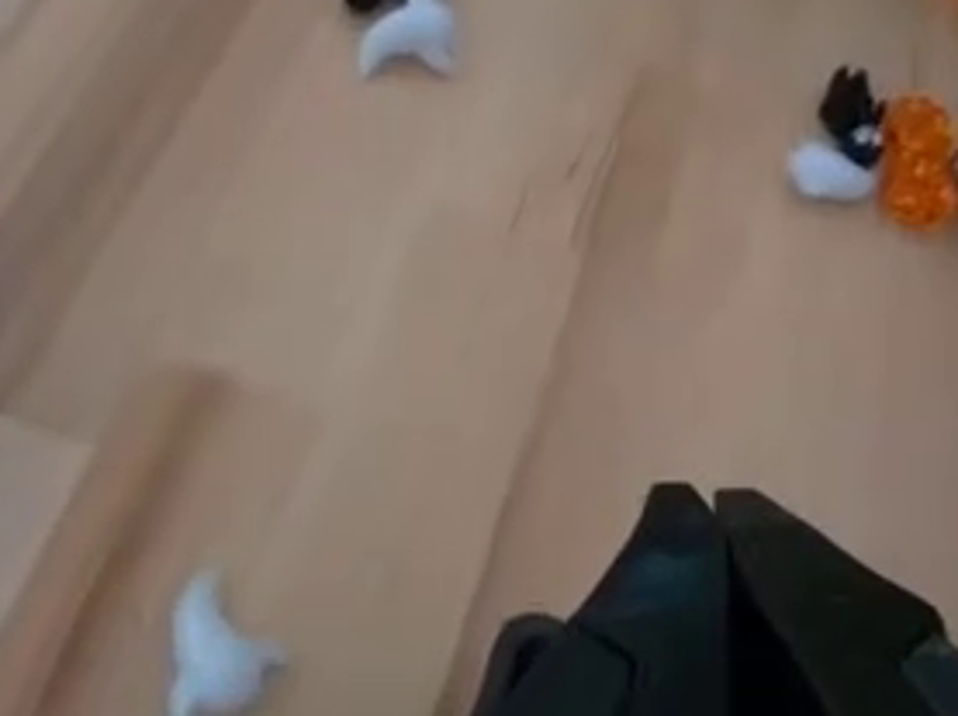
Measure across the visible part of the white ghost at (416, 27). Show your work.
True size ≈ 2.4 cm
Endpoints: (369, 30), (456, 26)
Apparent size = √((456 - 369)² + (30 - 26)²) = 87 px
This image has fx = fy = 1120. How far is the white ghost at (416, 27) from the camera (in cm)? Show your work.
Distance = focal length × true size / apparent size = 1120 × 2.4 / 87 = 30.9 cm
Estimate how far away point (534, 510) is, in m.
0.27
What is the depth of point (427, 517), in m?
0.27
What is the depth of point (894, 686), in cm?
6.7
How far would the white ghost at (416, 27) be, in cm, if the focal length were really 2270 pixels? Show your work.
Distance = focal length × true size / apparent size = 2270 × 2.4 / 87 = 62.6 cm
